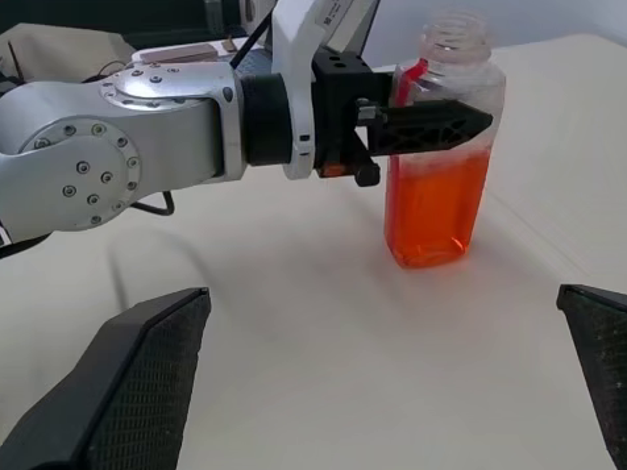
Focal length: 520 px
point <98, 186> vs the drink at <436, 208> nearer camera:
point <98, 186>
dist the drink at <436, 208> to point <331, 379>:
127 mm
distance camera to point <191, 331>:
94 mm
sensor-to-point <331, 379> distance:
281 mm
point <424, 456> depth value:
243 mm
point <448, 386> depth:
275 mm
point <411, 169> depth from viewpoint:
310 mm
